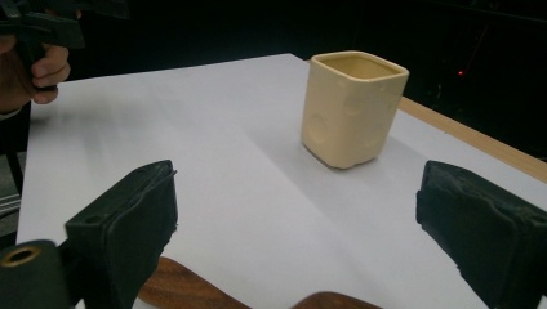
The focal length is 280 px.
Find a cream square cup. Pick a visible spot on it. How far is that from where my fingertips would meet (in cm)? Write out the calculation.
Where the fingertips would meet: pixel (295, 170), depth ≈ 11.2 cm
Cream square cup: pixel (356, 81), depth ≈ 25.3 cm
Forward = object depth − fingertip depth = 25.3 − 11.2 = 14.1 cm
Right of the fingertips ≈ 6.7 cm
Down from the fingertips ≈ -7.2 cm
Straight-line distance = √(forward² + right² + down²) = √(14.1² + 6.7² + (-7.2)²) = 17.2 cm
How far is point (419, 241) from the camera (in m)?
0.246
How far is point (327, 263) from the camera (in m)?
0.223
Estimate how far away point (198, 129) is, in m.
0.372
